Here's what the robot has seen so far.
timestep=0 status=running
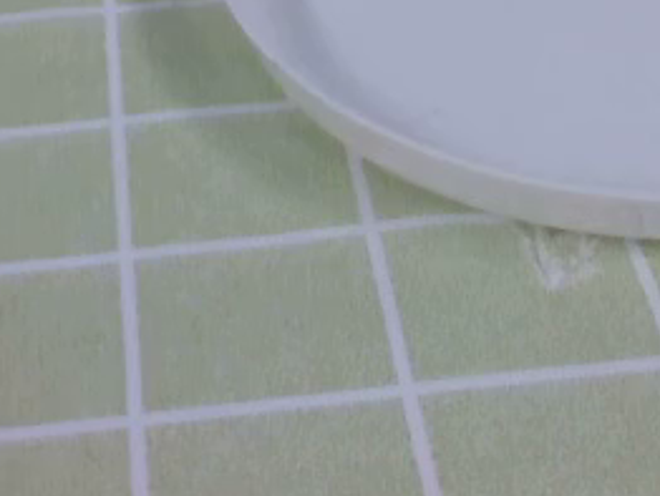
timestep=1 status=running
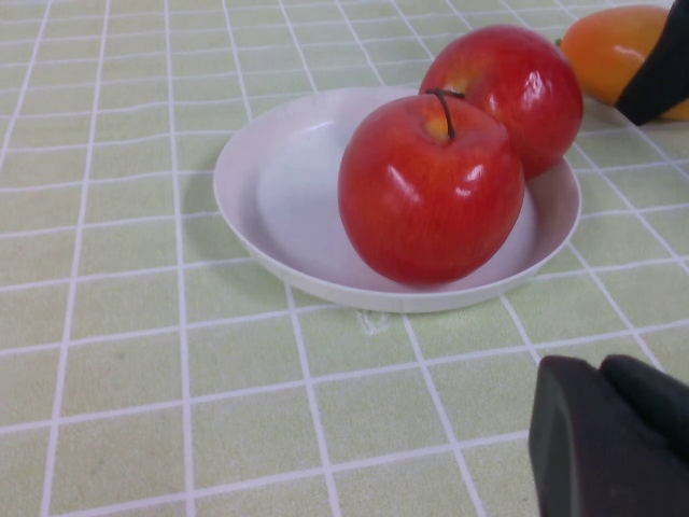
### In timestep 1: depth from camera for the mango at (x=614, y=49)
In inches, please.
15.6

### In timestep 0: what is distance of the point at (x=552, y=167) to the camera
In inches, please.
12.1

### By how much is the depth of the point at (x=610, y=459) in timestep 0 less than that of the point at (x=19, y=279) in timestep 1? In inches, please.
1.7

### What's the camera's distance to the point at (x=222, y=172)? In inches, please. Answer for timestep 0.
12.3

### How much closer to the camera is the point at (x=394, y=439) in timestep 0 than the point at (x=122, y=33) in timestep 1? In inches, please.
9.5

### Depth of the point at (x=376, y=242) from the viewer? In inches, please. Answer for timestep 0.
11.7

